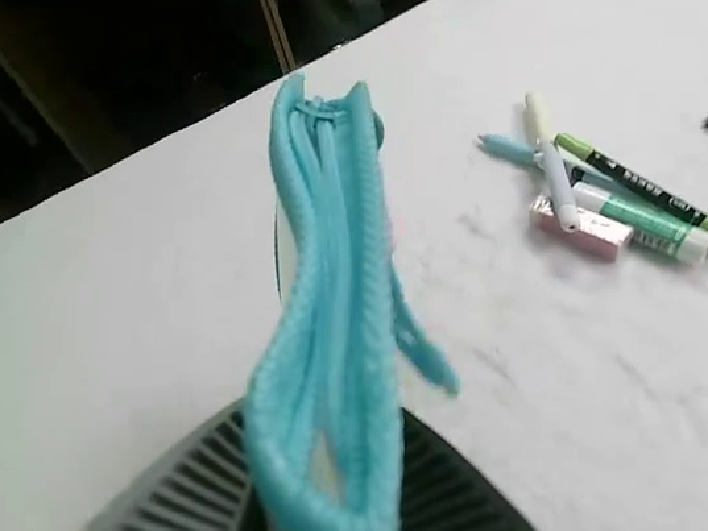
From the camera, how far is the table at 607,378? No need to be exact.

302 mm

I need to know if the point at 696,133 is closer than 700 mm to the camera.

Yep

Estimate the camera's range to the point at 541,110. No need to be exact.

406 mm

